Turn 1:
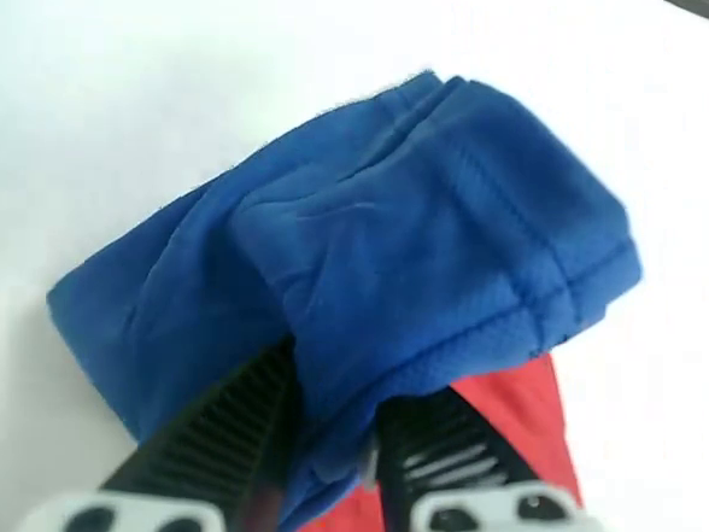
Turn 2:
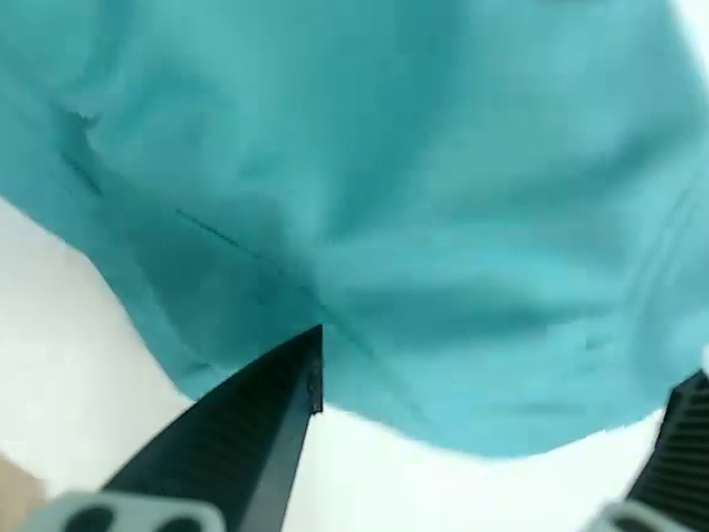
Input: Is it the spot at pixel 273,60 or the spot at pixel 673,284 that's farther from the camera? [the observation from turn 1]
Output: The spot at pixel 673,284
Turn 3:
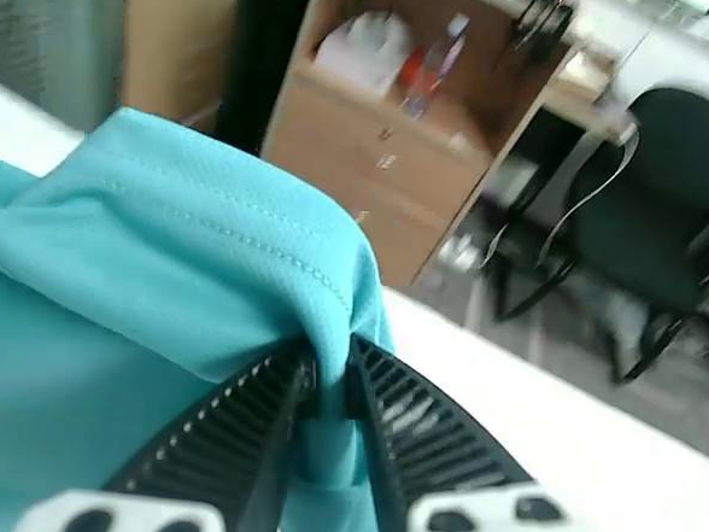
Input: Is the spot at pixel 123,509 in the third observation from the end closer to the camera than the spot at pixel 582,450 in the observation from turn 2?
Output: Yep
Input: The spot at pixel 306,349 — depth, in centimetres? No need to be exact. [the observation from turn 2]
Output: 13cm
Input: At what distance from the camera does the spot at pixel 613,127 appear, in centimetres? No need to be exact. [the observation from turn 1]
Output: 33cm
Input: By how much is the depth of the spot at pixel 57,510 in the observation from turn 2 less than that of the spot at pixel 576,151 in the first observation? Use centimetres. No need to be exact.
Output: 25cm
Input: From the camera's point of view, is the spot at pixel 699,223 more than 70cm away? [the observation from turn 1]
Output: Nope
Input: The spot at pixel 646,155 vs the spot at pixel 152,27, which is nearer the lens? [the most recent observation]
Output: The spot at pixel 152,27
